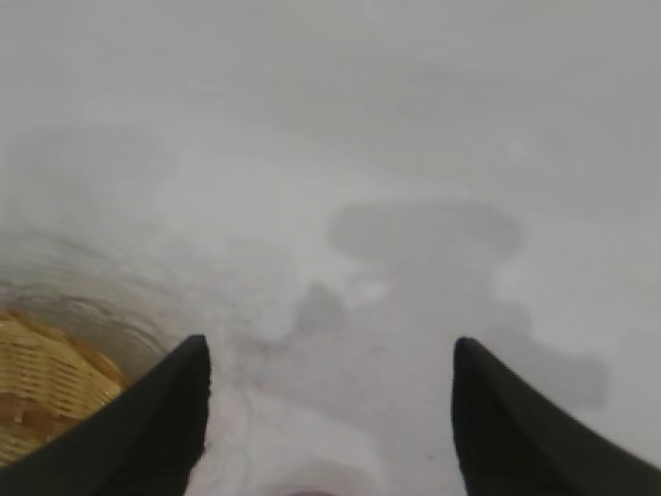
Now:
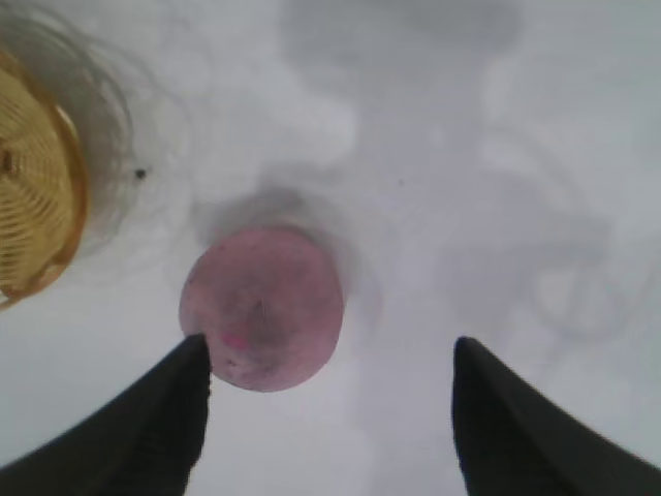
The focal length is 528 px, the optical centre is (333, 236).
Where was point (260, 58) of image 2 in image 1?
[310, 351]
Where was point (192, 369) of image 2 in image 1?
on the gripper
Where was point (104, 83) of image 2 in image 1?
hidden
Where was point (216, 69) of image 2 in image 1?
[273, 361]
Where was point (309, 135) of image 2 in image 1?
[351, 416]
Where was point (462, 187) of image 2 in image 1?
hidden
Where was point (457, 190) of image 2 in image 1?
hidden
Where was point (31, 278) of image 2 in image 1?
out of view
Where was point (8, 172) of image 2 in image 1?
hidden
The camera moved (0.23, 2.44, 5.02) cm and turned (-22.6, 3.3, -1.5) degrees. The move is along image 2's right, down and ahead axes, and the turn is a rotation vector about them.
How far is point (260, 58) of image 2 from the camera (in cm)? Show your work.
In image 1: (310, 351)
Lens distortion: small
With the camera's turn undone = (310, 351) rotated by (22.6, -3.3, 1.5) degrees = (279, 139)
Shift in y = 139 - 58 = 81 px
Pixels from centre = 139 - 236 = -97 px
Depth = (focal length * move down - pixels from centre * move ahead) / shift = (528 * 2.44 - (-97) * 5.02) / 81 = (1288.32 - (-486.94)) / 81 = 1775.26 / 81 = 21.9 cm
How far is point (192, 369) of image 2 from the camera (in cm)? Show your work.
In image 1: it moves with the camera, so can't triangulate
Depth by eye ≈ 10.5 cm
